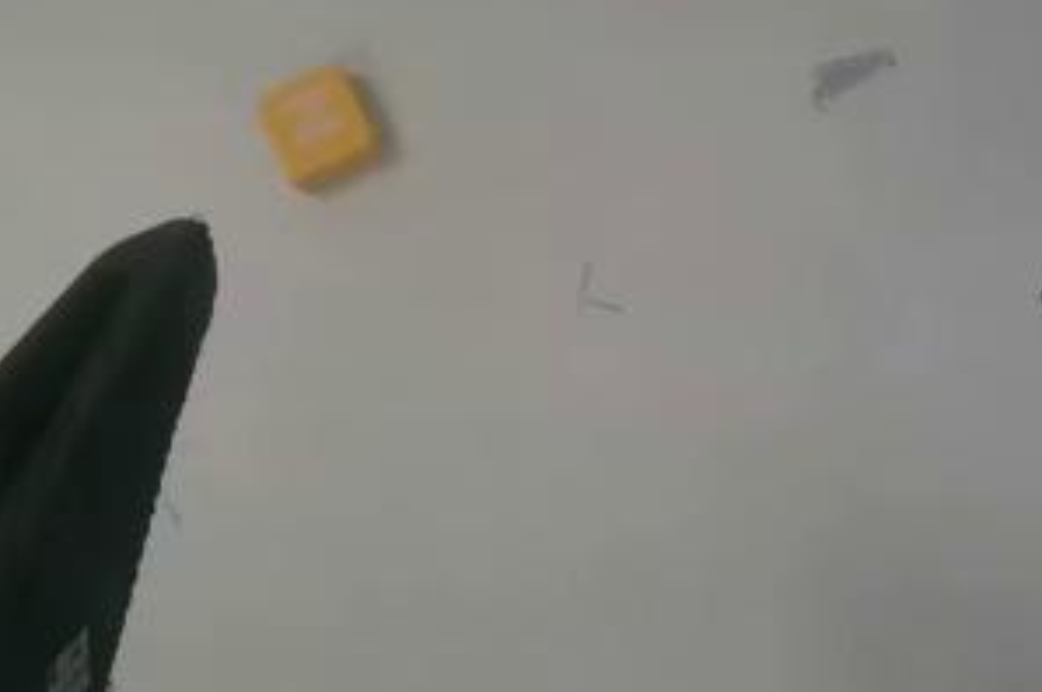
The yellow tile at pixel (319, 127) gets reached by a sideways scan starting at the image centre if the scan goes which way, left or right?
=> left
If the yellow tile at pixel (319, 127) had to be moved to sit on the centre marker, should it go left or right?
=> right
